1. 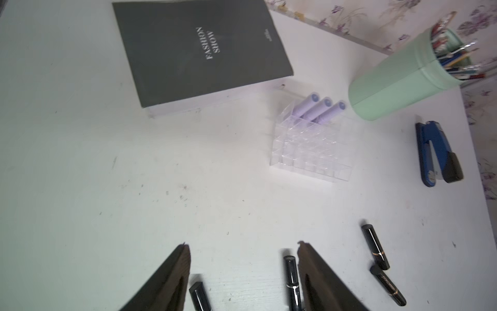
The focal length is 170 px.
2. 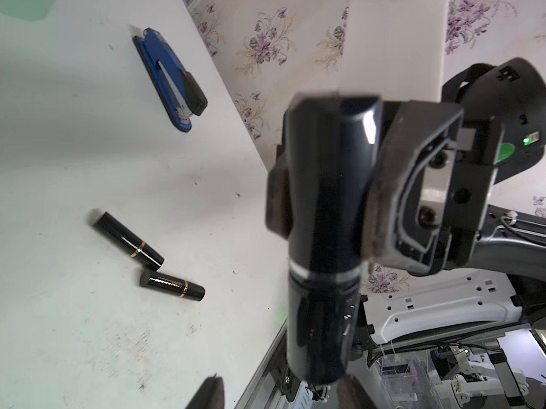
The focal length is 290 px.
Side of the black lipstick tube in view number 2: left.
